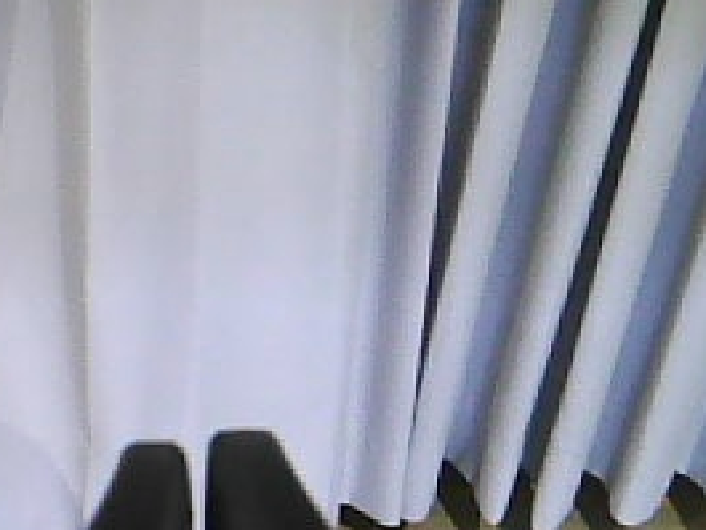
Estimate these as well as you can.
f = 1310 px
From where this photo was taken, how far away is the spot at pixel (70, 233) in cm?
~104.3 cm
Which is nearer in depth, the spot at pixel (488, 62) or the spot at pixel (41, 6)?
the spot at pixel (41, 6)
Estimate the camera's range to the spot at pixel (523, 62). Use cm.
~117.4 cm
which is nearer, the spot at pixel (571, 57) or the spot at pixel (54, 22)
the spot at pixel (54, 22)
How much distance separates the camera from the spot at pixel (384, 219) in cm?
~122.9 cm
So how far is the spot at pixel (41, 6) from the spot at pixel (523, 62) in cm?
~42.9 cm
